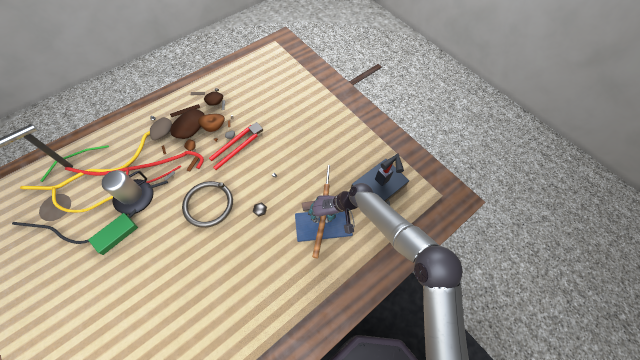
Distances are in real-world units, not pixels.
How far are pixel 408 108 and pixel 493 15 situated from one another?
888mm

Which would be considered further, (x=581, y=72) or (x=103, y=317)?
(x=581, y=72)

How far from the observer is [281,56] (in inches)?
66.27

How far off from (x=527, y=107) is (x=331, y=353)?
235.5 cm

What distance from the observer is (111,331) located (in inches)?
41.35

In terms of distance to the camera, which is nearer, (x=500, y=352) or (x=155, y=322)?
(x=155, y=322)

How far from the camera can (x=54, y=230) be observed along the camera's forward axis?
1.190 m

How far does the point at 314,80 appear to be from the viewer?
1609 millimetres

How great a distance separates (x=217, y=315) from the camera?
108.3cm

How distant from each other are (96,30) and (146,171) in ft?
5.673

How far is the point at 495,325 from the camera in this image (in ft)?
5.807

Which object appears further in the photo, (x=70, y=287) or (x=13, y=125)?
(x=13, y=125)

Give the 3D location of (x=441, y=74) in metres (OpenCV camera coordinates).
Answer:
(1.045, -0.907, 2.678)

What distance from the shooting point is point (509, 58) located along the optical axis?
2.394m

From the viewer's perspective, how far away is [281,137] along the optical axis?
4.718ft

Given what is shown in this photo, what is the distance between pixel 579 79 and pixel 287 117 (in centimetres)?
204.3

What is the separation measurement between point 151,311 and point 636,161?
2979 millimetres

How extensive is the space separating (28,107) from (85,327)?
7.285ft

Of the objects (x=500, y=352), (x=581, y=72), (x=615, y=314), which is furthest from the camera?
(x=581, y=72)

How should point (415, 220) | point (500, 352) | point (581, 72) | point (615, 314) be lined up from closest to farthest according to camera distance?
point (415, 220)
point (500, 352)
point (615, 314)
point (581, 72)

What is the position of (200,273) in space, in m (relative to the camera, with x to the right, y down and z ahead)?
(-0.440, 0.344, 1.147)

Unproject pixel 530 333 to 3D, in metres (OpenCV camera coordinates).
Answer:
(1.187, 0.866, 1.756)

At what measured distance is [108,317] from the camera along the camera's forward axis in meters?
1.070
